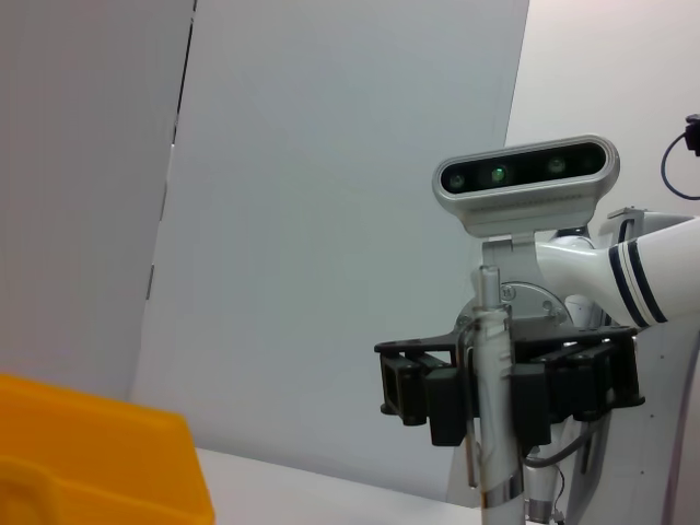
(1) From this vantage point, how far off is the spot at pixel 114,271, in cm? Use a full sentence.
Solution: In this image, the depth of the spot at pixel 114,271 is roughly 74.5 cm.
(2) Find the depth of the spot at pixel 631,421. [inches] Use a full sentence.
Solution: The spot at pixel 631,421 has a depth from the camera of 75.4 in.
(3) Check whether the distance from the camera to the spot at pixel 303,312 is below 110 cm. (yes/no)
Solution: yes
